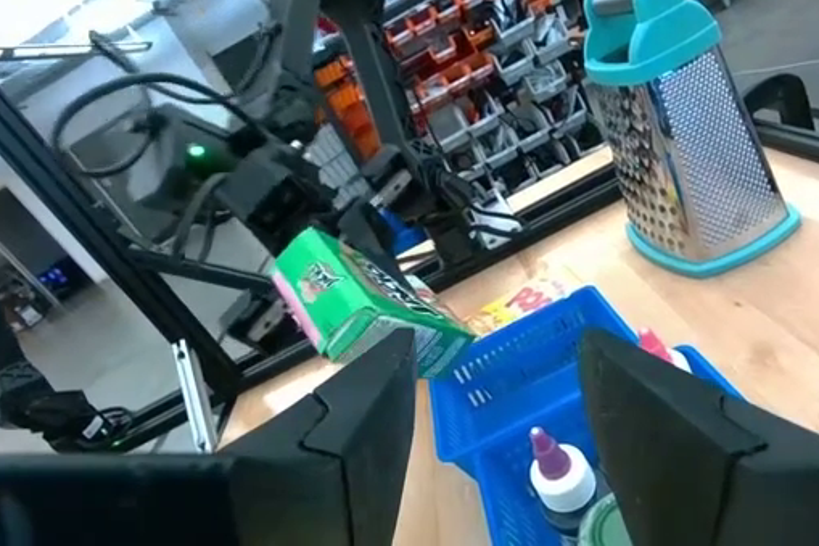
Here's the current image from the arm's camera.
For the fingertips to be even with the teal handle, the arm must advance twelve inches.
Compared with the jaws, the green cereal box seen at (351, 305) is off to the left.
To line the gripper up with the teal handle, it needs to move six inches right.
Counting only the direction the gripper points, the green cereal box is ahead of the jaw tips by five inches.
